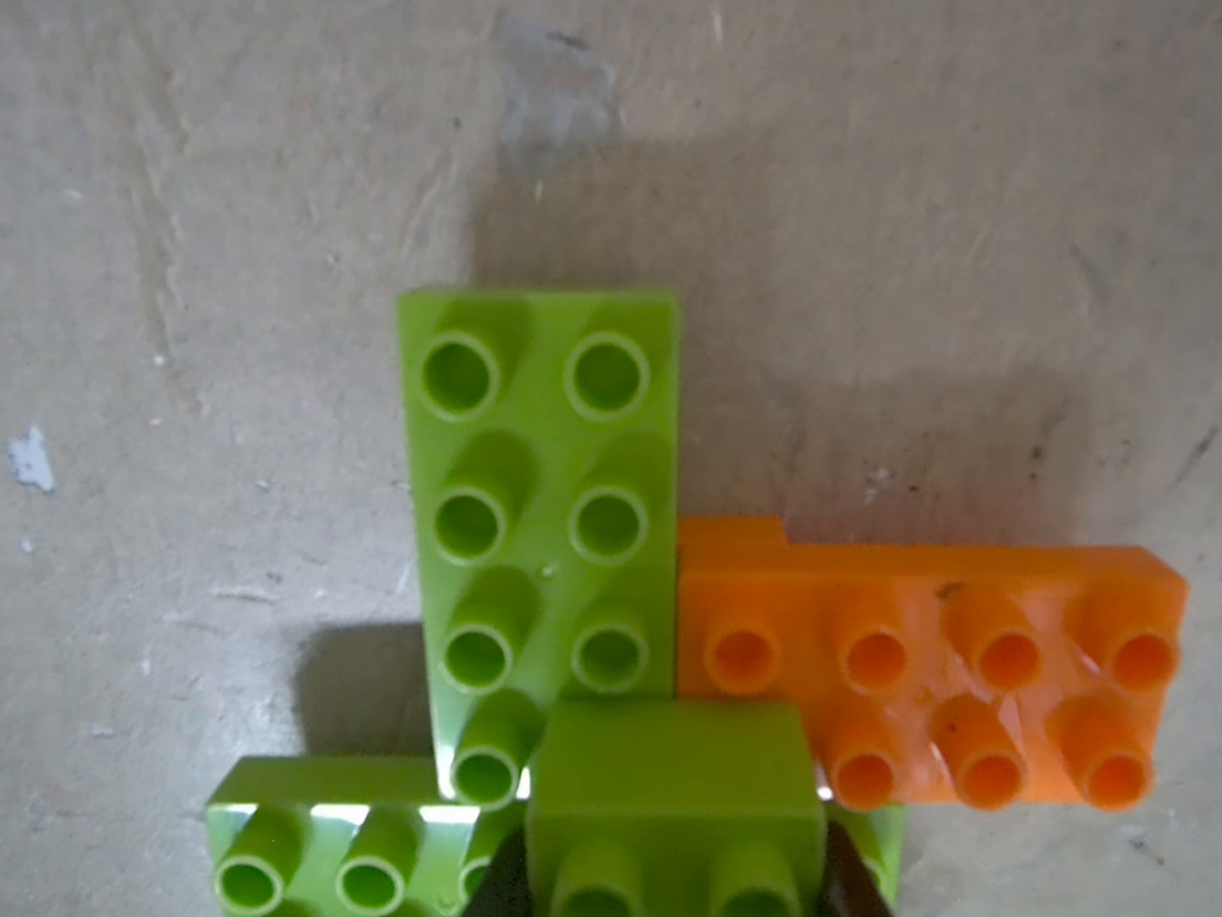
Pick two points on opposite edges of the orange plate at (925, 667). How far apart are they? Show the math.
Actual size ≈ 6.4 cm
Edges: (679, 652), (1166, 692)
Size in the image = √((1166 − 679)² + (692 − 652)²) = 489 px
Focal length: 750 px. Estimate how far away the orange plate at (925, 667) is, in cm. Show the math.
Distance = focal length × actual size / size in the image = 750 × 6.4 / 489 = 9.8 cm
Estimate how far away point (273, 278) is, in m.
0.099
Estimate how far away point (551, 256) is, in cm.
10.0
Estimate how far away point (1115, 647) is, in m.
0.093
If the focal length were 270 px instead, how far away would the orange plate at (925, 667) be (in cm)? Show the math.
Distance = focal length × actual size / size in the image = 270 × 6.4 / 489 = 3.5 cm
